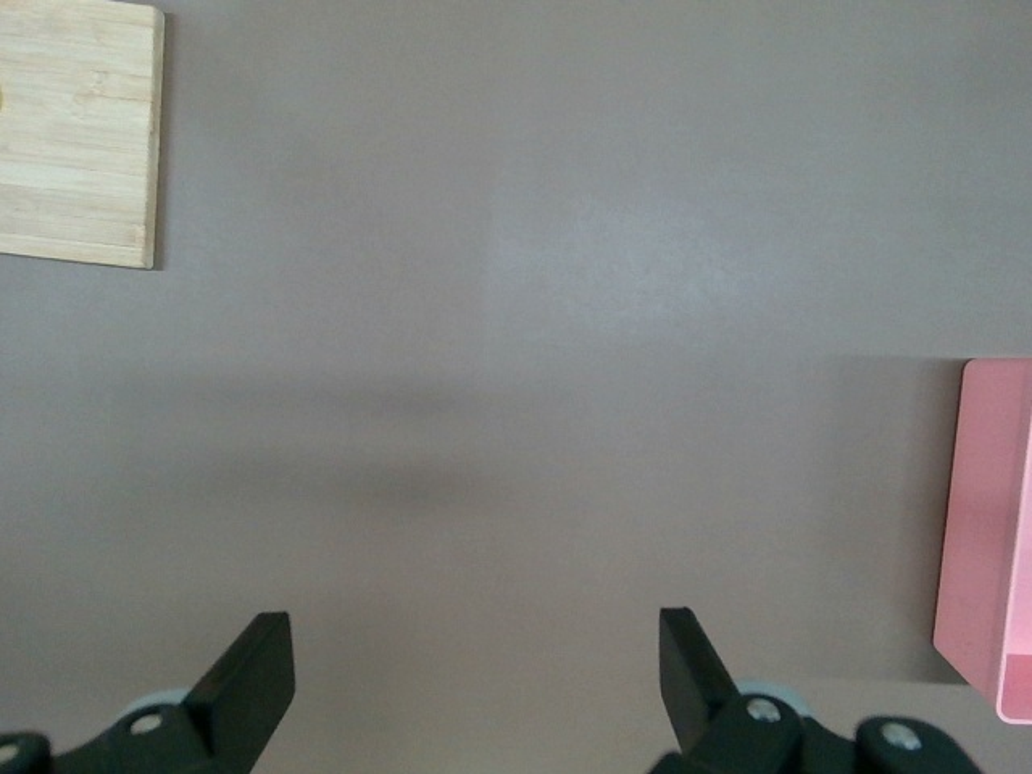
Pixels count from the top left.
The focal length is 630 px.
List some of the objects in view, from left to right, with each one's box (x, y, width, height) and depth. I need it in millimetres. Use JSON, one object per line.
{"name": "light wooden board", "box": [0, 0, 164, 268], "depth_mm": 579}
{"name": "pink plastic box", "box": [934, 360, 98, 364], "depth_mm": 552}

